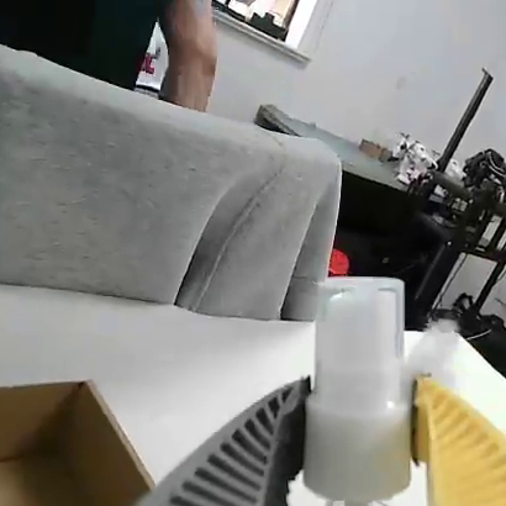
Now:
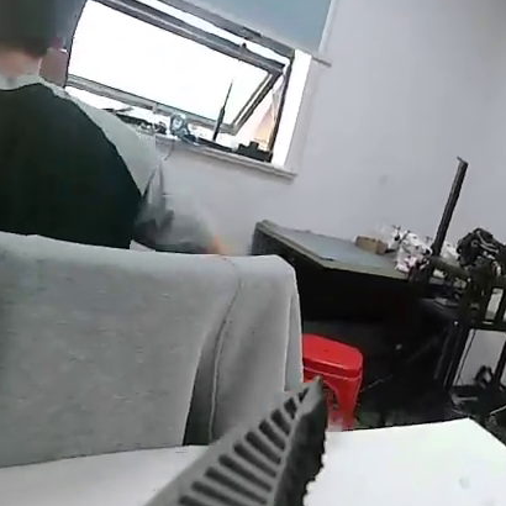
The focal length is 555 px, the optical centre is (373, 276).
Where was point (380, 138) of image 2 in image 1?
[404, 37]
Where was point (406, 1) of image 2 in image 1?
out of view
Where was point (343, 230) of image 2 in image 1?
[349, 130]
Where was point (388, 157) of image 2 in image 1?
[408, 59]
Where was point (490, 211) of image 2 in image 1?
[502, 137]
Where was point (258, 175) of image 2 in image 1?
[269, 53]
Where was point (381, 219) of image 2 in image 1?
[391, 124]
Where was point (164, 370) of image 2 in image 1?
[159, 221]
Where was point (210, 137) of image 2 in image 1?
[222, 0]
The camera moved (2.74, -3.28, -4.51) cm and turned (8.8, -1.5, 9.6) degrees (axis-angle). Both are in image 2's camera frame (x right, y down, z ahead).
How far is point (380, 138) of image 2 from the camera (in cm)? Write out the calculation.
In image 1: (404, 37)
Lens distortion: small
With the camera's turn undone = (404, 37) rotated by (-8.8, 1.5, -9.6) degrees = (385, 129)
Disparity in y = 129 - 138 = -9 px, too small to triangulate
Estimated depth ≈ 294.8 cm
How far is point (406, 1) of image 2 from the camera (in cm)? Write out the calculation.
In image 1: out of view, so can't triangulate
Estimated depth ≈ 282.2 cm
